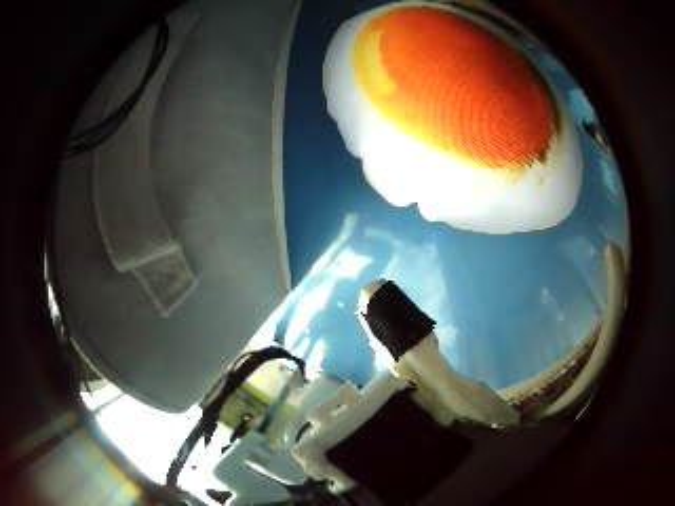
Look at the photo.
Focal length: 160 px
<question>In three-dimensional space, how far apart are the surface at (302, 260) and the surface at (319, 336) in cm? Number only.</question>
<answer>12.8</answer>
<question>Is it the surface at (302, 260) or the surface at (319, 336) that's closer to the camera?</question>
<answer>surface at (302, 260)</answer>
<question>How far is the surface at (287, 277) from where the picture was taken in cm? Number only.</question>
<answer>16.0</answer>
<question>Range to the surface at (294, 334) in cm? Number only.</question>
<answer>23.6</answer>
<question>Check which of the surface at (446, 325) and the surface at (252, 186) is farther from the camera.</question>
<answer>surface at (446, 325)</answer>
<question>The surface at (294, 334) is how far from the surface at (252, 186) in cm? Number only.</question>
<answer>23.0</answer>
<question>What's the depth to the surface at (456, 323) in cm? Number only.</question>
<answer>12.1</answer>
